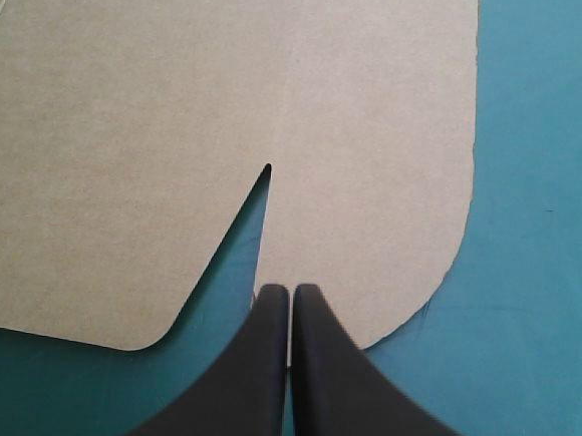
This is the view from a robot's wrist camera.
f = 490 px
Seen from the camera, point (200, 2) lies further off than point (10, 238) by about 1.6 inches.
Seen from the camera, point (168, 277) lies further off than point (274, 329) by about 5.3 inches.
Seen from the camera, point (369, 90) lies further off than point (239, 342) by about 6.6 inches.
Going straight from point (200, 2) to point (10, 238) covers 6.5 inches.
